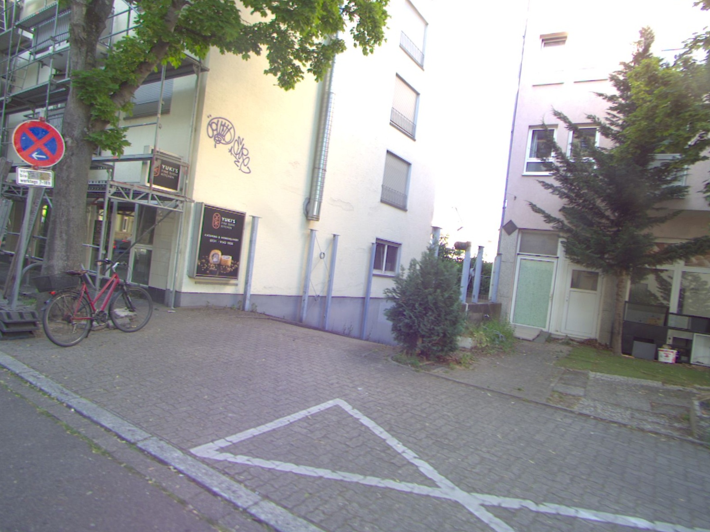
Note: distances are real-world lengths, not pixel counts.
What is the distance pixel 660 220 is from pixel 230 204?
32.5ft

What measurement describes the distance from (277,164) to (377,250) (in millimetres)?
5834

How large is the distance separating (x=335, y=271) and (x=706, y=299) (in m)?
13.1

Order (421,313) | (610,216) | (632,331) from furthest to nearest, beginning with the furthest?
(632,331) > (610,216) > (421,313)

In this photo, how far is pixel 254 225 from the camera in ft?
36.1

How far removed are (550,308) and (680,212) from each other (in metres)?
4.57

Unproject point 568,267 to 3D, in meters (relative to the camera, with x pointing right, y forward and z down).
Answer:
(6.34, 12.84, 0.05)

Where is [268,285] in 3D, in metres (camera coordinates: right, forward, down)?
(-2.33, 11.90, 0.51)

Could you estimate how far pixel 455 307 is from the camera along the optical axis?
6850mm

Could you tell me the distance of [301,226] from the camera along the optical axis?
1272 centimetres

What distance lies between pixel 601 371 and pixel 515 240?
5996 mm

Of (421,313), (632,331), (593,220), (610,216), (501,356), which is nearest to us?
(421,313)

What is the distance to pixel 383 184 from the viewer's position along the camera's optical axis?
16.0 m

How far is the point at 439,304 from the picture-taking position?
683 centimetres

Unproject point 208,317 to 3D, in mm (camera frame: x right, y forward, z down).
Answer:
(-2939, 8897, 1005)

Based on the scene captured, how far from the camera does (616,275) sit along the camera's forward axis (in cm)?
1040

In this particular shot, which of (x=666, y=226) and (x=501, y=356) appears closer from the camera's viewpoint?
(x=501, y=356)

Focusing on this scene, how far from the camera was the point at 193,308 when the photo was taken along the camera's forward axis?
9.92m

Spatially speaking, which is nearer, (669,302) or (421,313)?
(421,313)

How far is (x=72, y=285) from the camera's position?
5971 mm

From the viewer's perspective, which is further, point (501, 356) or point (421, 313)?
point (501, 356)

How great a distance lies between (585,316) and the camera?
41.0ft

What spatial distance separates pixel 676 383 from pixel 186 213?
33.3ft
